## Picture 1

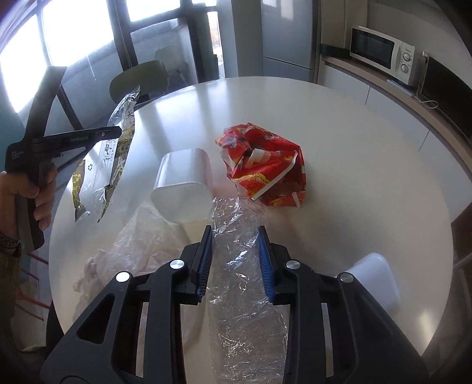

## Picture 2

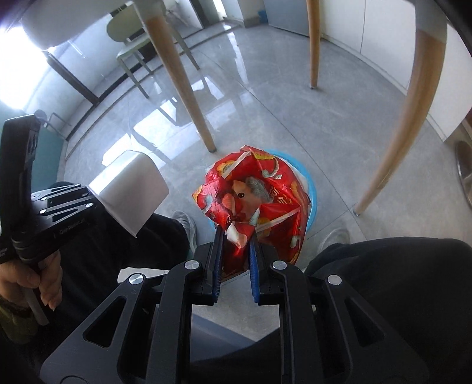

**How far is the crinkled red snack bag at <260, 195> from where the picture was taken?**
14 cm

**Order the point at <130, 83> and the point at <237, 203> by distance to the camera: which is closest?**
The point at <237, 203>

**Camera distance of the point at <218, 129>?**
85 cm

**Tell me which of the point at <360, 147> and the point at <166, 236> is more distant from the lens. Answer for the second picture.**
The point at <360, 147>

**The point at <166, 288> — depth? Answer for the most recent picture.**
6 cm

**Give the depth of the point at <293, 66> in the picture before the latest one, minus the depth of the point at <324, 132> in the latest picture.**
29 cm

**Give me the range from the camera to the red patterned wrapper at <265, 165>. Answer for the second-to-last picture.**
14 cm

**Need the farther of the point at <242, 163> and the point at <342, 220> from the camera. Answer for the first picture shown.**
The point at <342, 220>

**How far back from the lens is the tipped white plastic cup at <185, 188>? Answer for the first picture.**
16 cm

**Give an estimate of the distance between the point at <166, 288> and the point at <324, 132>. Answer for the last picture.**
80 cm

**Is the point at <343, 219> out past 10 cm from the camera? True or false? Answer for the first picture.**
True

